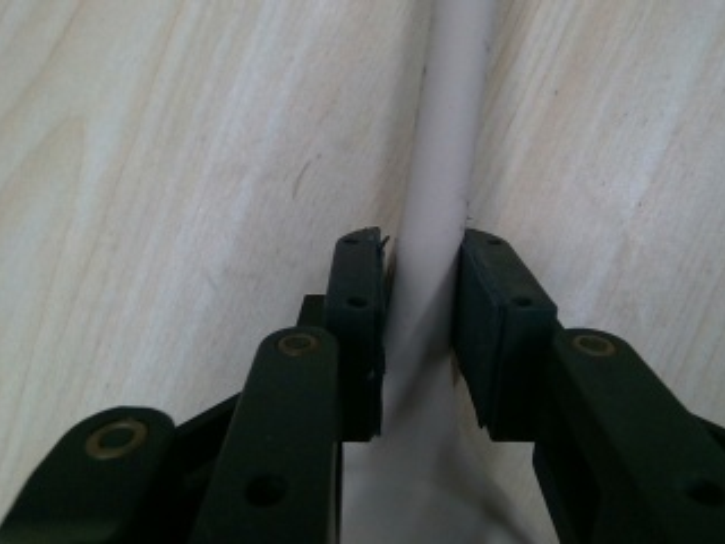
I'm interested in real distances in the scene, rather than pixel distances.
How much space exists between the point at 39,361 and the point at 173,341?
0.035 meters

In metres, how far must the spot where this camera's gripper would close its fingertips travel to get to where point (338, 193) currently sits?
0.033

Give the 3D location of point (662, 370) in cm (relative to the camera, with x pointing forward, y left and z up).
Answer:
(10.5, -6.7, -2.2)

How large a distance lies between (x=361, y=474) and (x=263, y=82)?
0.092 m

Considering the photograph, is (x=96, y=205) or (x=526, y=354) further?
(x=96, y=205)

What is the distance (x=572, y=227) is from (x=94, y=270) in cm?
11.4

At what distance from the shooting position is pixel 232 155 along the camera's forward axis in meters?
0.119

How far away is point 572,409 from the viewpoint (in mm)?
65

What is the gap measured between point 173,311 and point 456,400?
0.229ft

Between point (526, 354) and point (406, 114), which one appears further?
point (406, 114)

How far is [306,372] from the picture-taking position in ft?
0.224

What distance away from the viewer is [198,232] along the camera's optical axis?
120 millimetres

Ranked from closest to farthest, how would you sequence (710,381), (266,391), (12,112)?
(266,391), (710,381), (12,112)

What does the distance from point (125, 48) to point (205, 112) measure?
0.087ft

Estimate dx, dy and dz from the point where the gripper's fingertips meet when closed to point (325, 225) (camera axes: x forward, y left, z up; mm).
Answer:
(4, 24, 17)

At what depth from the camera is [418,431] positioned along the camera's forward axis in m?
0.095

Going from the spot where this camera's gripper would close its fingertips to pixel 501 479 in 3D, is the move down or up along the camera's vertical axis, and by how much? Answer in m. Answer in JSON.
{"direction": "down", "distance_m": 0.035}

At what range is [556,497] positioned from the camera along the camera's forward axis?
0.234 ft

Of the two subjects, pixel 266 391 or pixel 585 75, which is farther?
pixel 585 75

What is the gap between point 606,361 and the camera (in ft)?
0.224

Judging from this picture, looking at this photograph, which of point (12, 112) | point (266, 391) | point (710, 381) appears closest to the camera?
point (266, 391)

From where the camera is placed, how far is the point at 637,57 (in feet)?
0.356

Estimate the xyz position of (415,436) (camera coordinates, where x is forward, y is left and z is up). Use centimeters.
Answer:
(9.5, -1.0, -3.2)

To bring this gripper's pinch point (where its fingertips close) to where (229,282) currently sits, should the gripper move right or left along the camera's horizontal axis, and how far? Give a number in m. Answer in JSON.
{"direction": "left", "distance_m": 0.047}

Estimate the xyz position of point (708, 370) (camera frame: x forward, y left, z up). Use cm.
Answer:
(10.4, -7.6, -2.2)

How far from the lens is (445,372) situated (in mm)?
95

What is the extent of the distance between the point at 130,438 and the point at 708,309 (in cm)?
11.4
